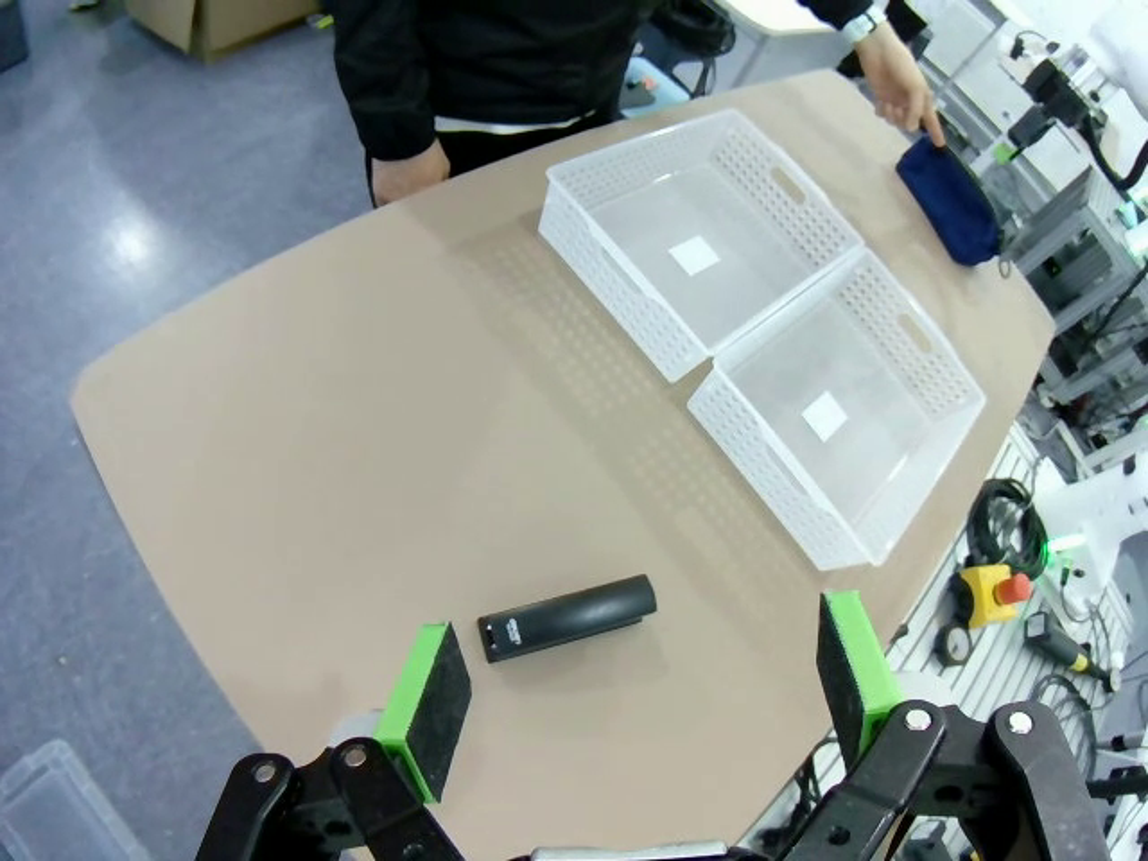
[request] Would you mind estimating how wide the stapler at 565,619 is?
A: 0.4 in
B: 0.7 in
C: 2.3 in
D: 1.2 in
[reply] D
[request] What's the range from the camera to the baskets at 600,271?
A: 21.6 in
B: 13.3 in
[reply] A
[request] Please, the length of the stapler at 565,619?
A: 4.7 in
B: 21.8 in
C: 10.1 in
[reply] A
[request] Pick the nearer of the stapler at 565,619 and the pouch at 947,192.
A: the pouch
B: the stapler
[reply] B
